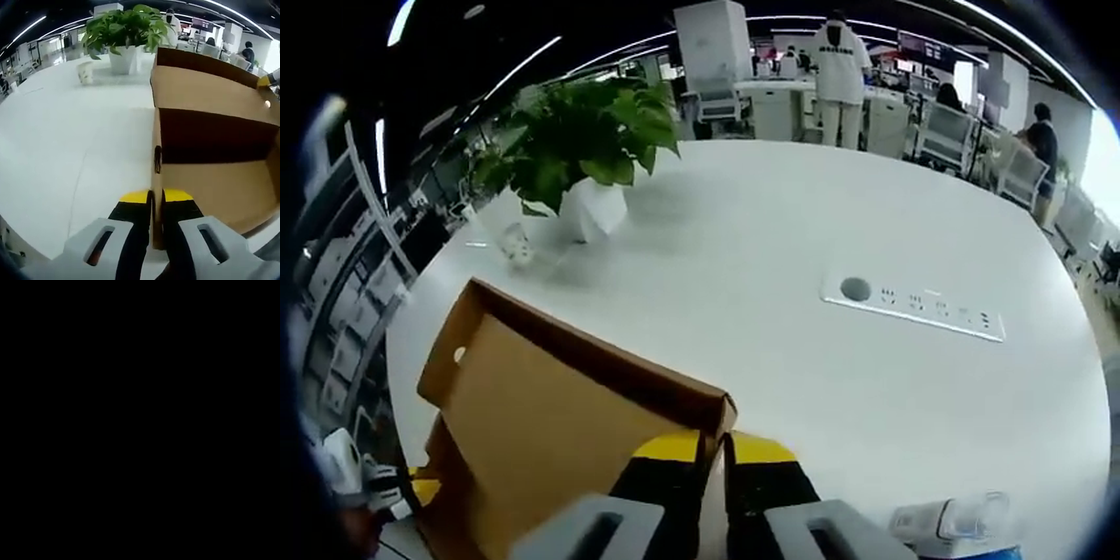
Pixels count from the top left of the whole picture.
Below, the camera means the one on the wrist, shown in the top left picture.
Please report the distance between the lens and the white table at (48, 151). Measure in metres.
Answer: 0.216 metres
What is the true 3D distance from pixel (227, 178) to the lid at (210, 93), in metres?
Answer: 0.148 metres
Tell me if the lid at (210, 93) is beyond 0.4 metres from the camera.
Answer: no
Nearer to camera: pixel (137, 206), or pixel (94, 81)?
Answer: pixel (137, 206)
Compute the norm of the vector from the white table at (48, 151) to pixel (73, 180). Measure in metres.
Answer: 0.102 metres
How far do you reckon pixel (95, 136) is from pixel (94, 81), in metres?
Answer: 0.303 metres
